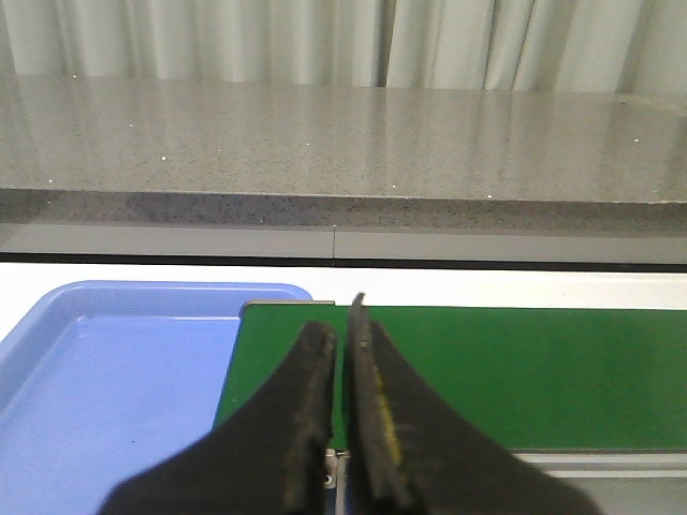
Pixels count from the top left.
Depth reading at pixel (11, 270)?
a. 36.8 inches b. 24.1 inches
b. 24.1 inches
In terms of distance from the camera, does pixel (19, 472) exceed pixel (167, 343)?
a. No b. Yes
a. No
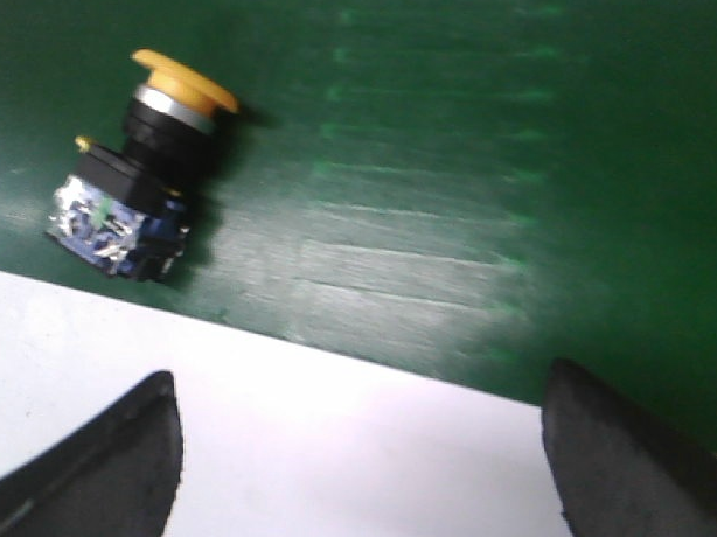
Depth reading at pixel (617, 176)?
a. 5.2 inches b. 7.4 inches c. 3.6 inches d. 10.5 inches
b. 7.4 inches
In terms of distance from the camera, does pixel (708, 84) exceed pixel (56, 388)?
a. Yes b. No
b. No
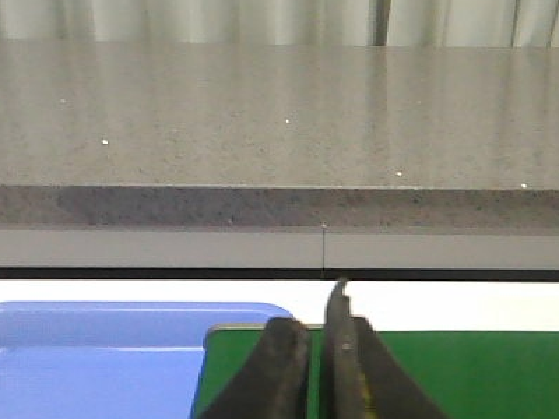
Depth reading at pixel (412, 366)?
a. 16.1 inches b. 9.1 inches
a. 16.1 inches
In terms of distance from the camera, does pixel (172, 176) exceed pixel (482, 338)?
a. No b. Yes
b. Yes
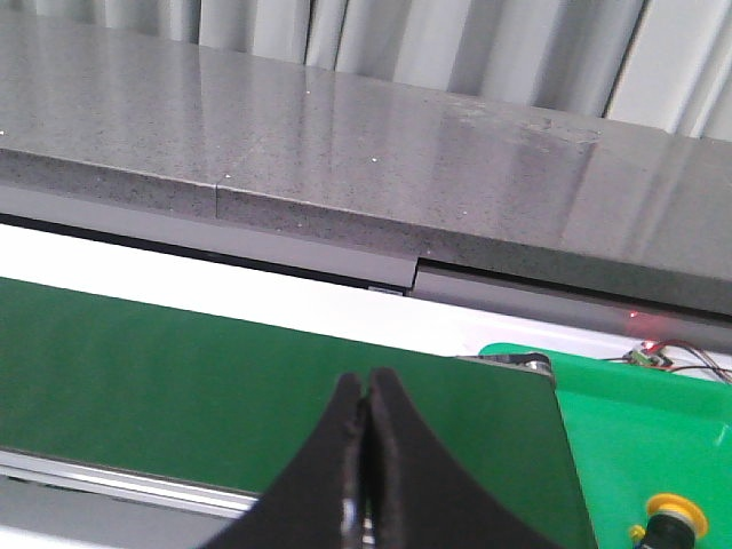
Depth reading at pixel (509, 32)?
a. 80.9 inches b. 42.5 inches
b. 42.5 inches
In terms of distance from the camera, does pixel (77, 154) exceed pixel (557, 522)?
a. No b. Yes
b. Yes
